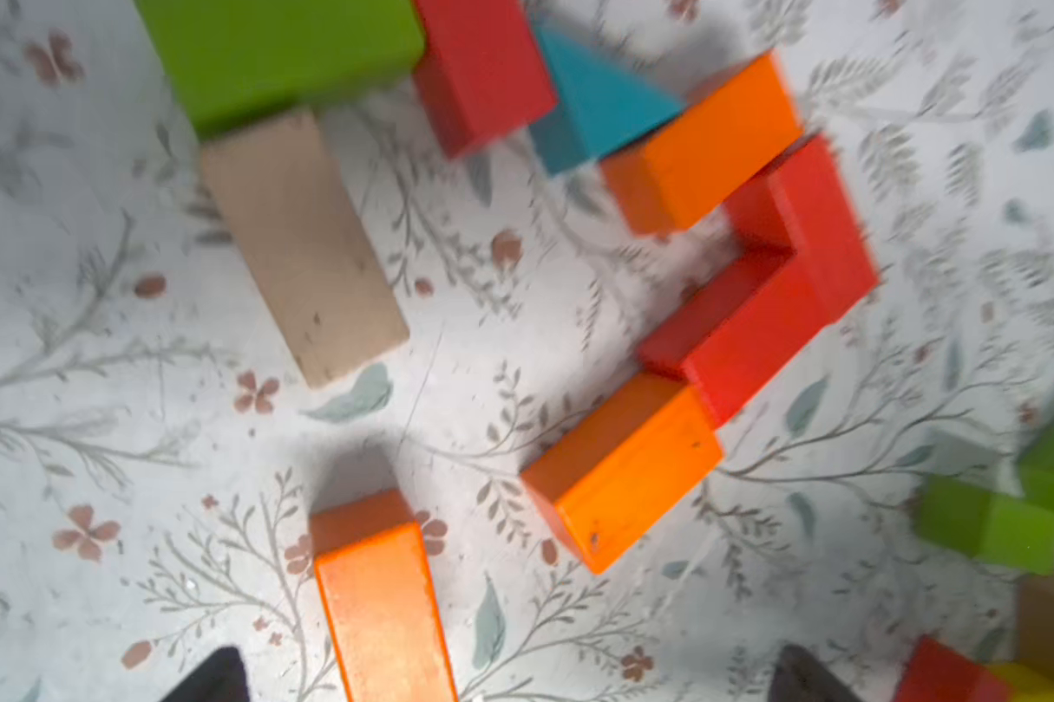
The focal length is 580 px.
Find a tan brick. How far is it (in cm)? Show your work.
Pixel: (305, 241)
Edge pixels: (250, 271), (358, 217)
Apparent size = √((358 - 250)² + (271 - 217)²) = 121 px
Physical size ≈ 2.9 cm
Depth = focal length · physical size / apparent size = 580 · 2.9 / 121 = 13.9 cm
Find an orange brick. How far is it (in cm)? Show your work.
Pixel: (386, 618)
Edge pixels: (331, 638), (438, 610)
Apparent size = √((438 - 331)² + (638 - 610)²) = 111 px
Physical size ≈ 2.9 cm
Depth = focal length · physical size / apparent size = 580 · 2.9 / 111 = 15.2 cm
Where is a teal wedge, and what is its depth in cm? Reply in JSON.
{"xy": [602, 96], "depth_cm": 17.0}
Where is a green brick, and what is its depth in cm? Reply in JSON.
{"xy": [278, 22], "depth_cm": 13.6}
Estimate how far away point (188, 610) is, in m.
0.168
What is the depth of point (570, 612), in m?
0.215
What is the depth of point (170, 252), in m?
0.158
